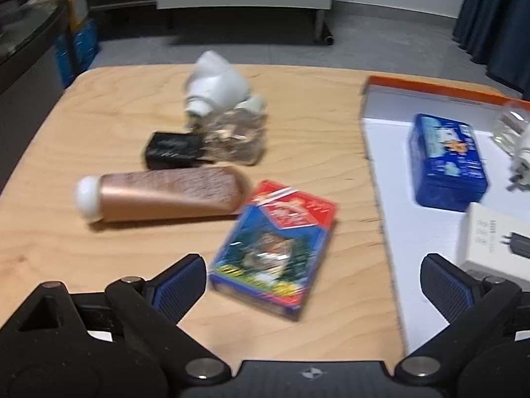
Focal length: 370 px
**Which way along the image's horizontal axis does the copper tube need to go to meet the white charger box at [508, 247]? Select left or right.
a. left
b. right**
b

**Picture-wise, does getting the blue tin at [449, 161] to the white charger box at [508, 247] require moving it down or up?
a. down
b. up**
a

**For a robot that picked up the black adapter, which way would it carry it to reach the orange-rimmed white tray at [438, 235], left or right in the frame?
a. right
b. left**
a

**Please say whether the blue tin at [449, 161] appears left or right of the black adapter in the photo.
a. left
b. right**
b

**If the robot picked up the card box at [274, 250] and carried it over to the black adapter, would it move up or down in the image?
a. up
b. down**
a

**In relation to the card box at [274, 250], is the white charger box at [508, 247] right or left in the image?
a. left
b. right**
b

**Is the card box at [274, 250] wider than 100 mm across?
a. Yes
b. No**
b

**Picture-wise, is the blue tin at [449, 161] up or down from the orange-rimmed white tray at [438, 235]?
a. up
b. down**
a

